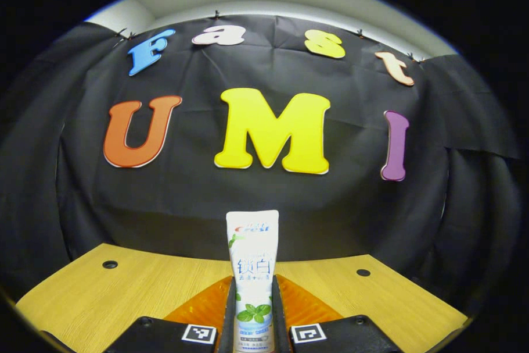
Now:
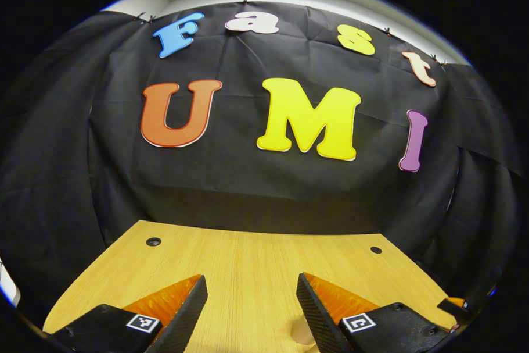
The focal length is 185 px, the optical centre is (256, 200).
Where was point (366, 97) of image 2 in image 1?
[337, 102]
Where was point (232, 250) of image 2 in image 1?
[190, 280]
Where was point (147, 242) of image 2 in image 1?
[103, 264]
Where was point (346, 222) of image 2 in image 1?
[326, 244]
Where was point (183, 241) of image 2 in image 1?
[140, 266]
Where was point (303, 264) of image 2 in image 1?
hidden
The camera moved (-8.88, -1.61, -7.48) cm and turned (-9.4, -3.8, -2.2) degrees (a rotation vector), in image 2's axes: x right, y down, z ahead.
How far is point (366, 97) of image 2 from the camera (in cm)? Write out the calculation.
Match in image 1: (337, 102)
Lens distortion: too large to triangulate
Depth ≈ 53.1 cm
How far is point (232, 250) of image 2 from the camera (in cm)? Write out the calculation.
Match in image 1: (190, 280)
Lens distortion: too large to triangulate
Depth ≈ 59.6 cm
